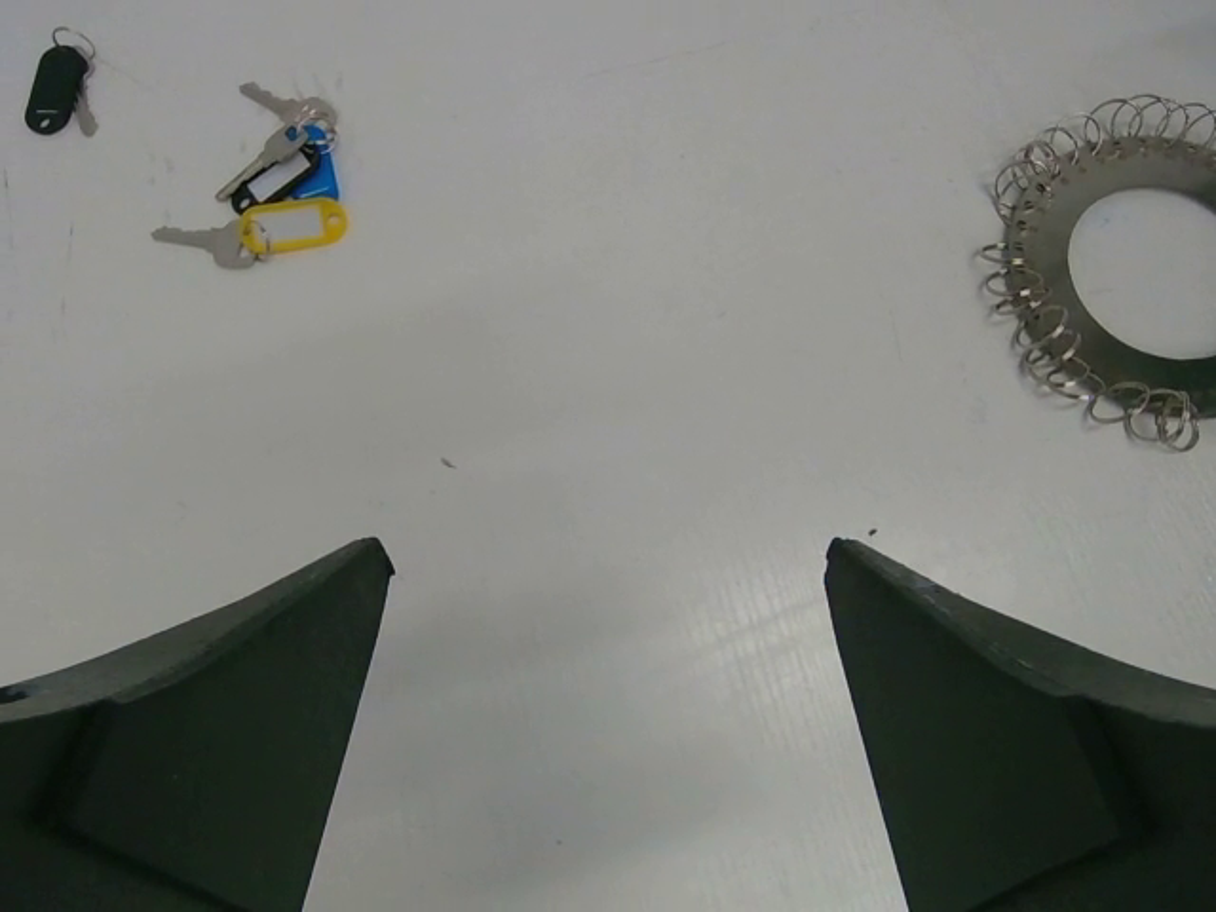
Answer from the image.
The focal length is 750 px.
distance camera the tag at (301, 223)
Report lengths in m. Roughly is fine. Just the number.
0.34
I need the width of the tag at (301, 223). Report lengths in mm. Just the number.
22
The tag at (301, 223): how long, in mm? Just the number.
47
